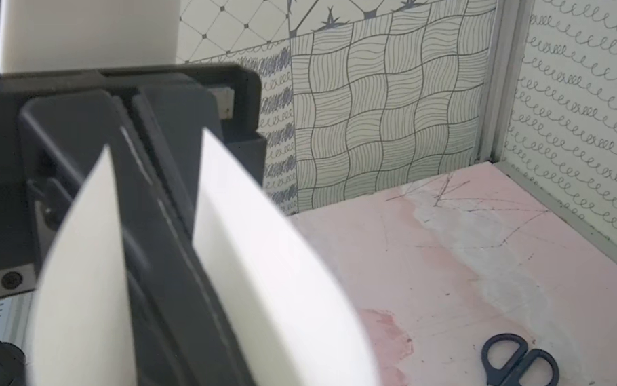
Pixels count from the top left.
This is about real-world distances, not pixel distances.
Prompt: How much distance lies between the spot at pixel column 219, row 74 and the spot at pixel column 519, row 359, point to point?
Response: Around 51.5 cm.

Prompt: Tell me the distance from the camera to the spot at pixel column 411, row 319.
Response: Around 59.8 cm.

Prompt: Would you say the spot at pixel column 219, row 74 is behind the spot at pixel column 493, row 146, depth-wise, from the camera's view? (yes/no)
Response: No.

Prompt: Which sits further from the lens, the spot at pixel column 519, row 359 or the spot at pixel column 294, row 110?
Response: The spot at pixel column 294, row 110.

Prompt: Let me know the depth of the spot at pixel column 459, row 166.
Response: Around 91.3 cm.

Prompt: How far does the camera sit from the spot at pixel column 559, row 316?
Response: Around 60.5 cm.

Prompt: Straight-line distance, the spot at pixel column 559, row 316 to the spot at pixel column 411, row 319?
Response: Around 15.8 cm.

